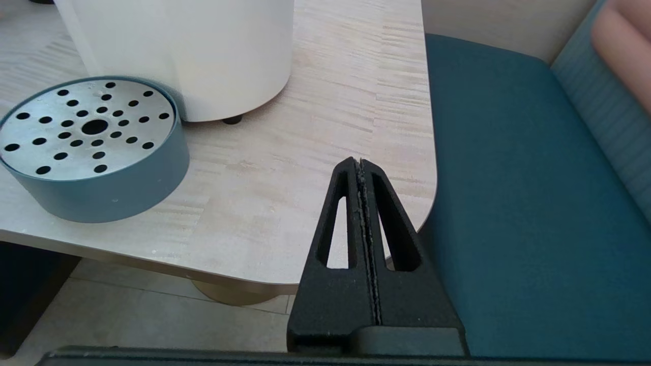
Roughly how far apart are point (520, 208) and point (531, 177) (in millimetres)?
118

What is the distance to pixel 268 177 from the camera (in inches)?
11.67

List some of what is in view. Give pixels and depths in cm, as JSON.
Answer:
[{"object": "tray", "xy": [101, 177], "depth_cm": 22.0}]

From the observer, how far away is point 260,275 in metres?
0.239

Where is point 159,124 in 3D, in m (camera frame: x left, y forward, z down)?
(0.133, 0.257, -0.047)

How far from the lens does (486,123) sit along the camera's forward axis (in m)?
0.889

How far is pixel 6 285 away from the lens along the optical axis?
2.523 ft

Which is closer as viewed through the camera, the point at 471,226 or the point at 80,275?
the point at 471,226

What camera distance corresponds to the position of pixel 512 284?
0.590 meters

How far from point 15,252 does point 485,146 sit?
119.6 cm

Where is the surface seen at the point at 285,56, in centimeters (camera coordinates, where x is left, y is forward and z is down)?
(4.4, 33.9, -13.3)

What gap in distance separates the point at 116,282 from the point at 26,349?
23.4 centimetres

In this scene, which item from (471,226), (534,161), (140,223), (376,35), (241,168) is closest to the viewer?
(140,223)

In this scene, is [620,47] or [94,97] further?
[620,47]

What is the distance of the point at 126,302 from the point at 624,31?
5.010 ft

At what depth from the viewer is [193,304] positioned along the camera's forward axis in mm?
931

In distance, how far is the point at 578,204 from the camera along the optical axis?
2.432ft

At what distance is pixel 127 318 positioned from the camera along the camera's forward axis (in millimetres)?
890
